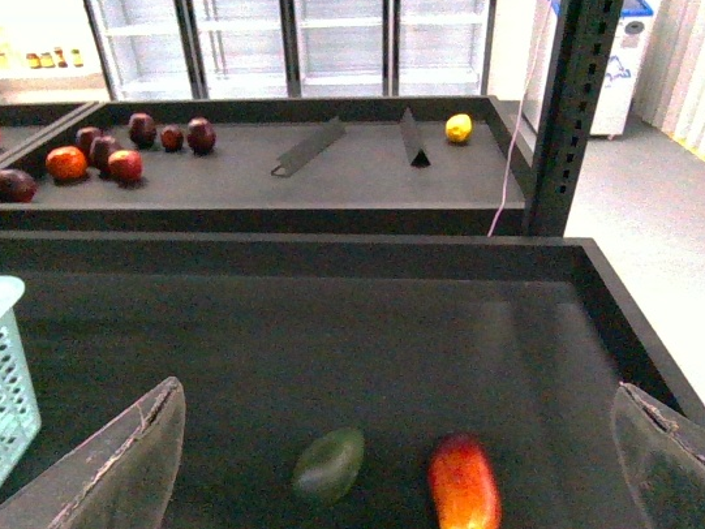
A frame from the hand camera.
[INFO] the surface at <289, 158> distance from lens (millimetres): 1252
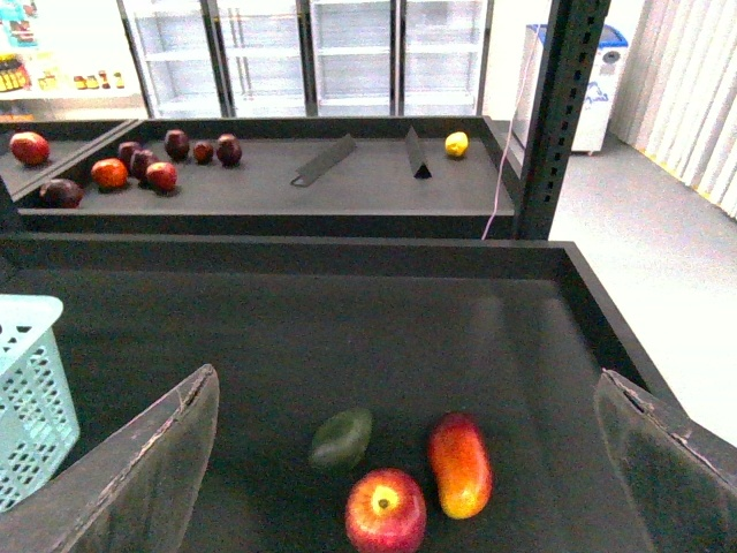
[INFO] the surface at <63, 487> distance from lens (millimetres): 65
